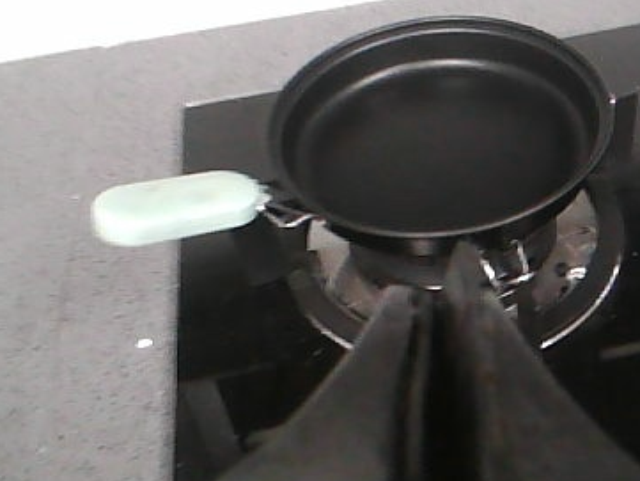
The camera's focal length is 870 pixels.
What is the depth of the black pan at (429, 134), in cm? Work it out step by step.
Real span ≈ 15.9 cm
Edges: (272, 135), (610, 135)
Span in the image = 610 - 272 = 338 px
Depth = focal length · real span / span in the image = 870 · 15.9 / 338 = 40.9 cm
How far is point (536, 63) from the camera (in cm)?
45.6
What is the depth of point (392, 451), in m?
0.077
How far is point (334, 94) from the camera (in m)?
0.452
